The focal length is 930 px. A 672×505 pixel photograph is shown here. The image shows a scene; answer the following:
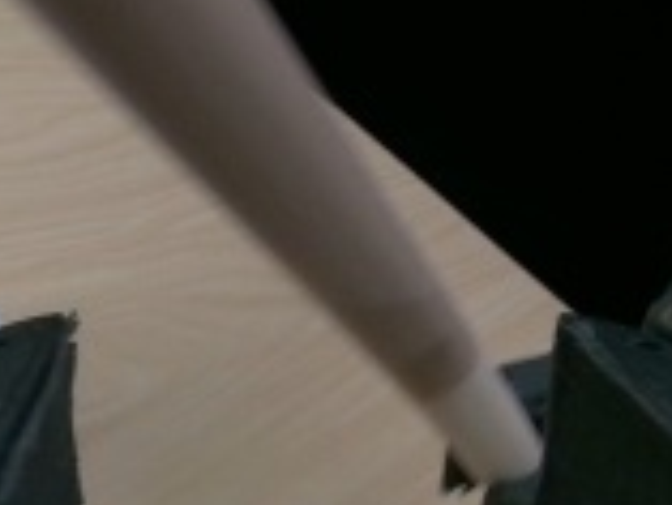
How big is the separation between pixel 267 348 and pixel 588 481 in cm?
25.8

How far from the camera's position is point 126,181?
0.38 m

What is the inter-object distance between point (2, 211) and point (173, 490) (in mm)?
125

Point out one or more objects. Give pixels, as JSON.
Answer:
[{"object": "handle", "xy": [216, 70]}]

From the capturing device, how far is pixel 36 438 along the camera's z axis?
0.268 feet

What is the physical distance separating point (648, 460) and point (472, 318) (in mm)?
384

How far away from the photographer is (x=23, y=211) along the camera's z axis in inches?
12.90

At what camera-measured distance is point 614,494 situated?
0.09 meters

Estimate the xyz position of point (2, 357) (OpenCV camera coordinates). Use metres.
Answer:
(-0.033, 0.010, 0.090)

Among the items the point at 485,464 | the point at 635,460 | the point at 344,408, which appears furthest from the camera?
the point at 344,408

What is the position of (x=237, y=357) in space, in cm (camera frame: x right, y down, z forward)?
(-3.6, 3.8, 33.1)

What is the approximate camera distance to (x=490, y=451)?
0.16 metres

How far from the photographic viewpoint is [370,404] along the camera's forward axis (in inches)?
14.04

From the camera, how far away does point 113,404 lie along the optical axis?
0.906 feet

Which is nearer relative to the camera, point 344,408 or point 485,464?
point 485,464

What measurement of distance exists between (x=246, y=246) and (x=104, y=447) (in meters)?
0.15

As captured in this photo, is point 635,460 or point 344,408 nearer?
point 635,460

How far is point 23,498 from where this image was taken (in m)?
0.08
